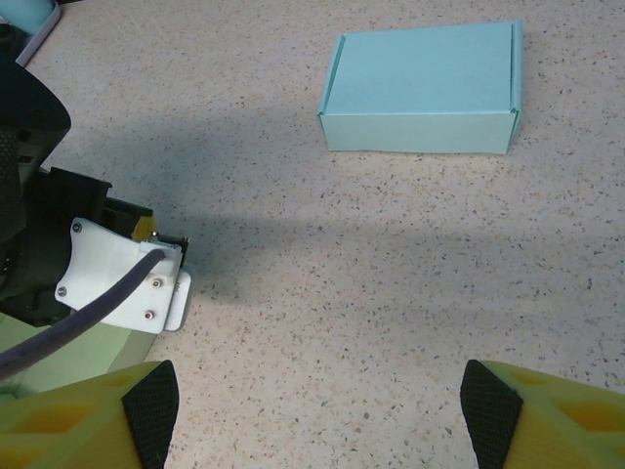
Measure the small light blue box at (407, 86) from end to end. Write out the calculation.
Real size ≈ 15.2 cm
Edge pixels: (324, 86), (520, 86)
Size in the image = 520 − 324 = 196 px
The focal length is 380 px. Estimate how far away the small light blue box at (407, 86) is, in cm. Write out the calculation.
Depth = focal length × real size ÷ size in the image = 380 × 15.2 ÷ 196 = 29.5 cm
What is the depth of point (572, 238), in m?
0.26
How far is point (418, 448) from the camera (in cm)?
23.0
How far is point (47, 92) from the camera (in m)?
0.17
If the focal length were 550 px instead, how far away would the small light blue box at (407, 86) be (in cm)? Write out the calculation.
Depth = focal length × real size ÷ size in the image = 550 × 15.2 ÷ 196 = 42.7 cm
